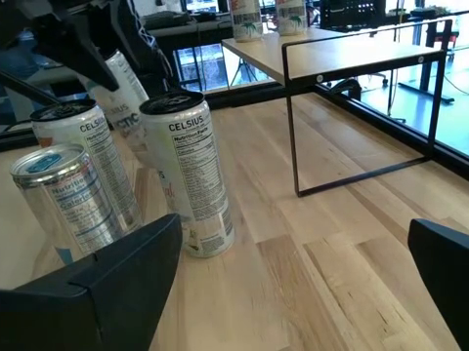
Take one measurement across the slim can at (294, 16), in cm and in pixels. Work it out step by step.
True size ≈ 5.5 cm
Edge pixels: (277, 18), (306, 16)
Apparent size = sqrt((306 - 277)^2 + (18 - 16)^2) = 29 px
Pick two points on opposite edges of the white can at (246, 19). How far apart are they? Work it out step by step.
True size ≈ 5.2 cm
Edge pixels: (232, 21), (259, 18)
Apparent size = sqrt((259 - 232)^2 + (21 - 18)^2) = 27 px
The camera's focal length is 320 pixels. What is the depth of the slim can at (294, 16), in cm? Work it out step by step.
Distance = focal length * true size / apparent size = 320 * 5.5 / 29 = 60.7 cm
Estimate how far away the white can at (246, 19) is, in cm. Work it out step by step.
Distance = focal length * true size / apparent size = 320 * 5.2 / 27 = 61.6 cm
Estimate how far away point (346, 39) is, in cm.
47.8
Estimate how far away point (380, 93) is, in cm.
335.9
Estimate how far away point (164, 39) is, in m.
1.05
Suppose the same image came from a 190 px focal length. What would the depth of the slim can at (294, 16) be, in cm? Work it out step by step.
Distance = focal length * true size / apparent size = 190 * 5.5 / 29 = 36.0 cm
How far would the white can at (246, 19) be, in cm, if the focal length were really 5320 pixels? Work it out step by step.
Distance = focal length * true size / apparent size = 5320 * 5.2 / 27 = 1024.6 cm
